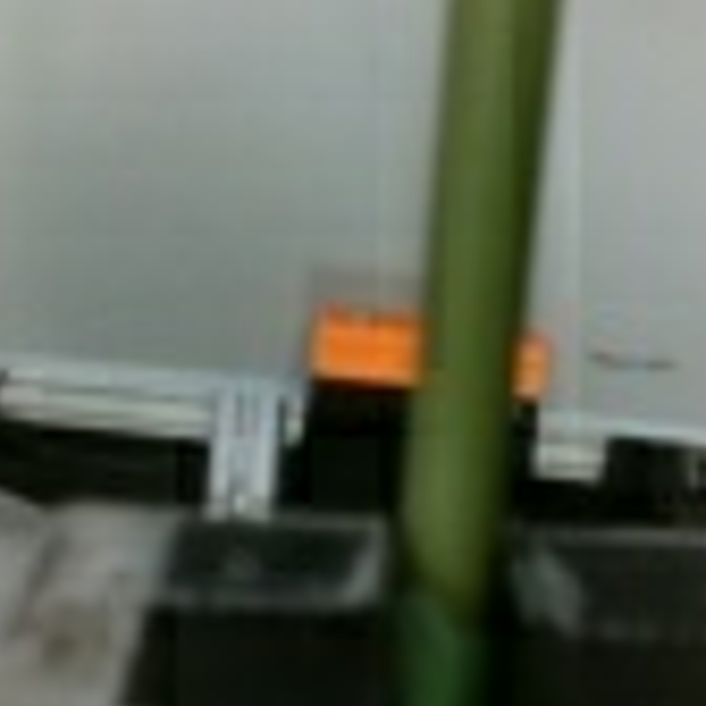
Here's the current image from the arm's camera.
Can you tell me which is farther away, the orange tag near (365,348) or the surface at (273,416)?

That's the surface at (273,416).

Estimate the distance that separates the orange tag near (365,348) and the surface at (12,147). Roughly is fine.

10 cm or so.

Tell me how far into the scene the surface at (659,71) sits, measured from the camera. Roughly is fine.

About 31 cm.

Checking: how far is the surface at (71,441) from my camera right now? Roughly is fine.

The depth is 124 cm.

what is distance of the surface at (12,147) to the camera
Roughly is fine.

Roughly 32 cm from the viewpoint.

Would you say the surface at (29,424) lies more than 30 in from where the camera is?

yes

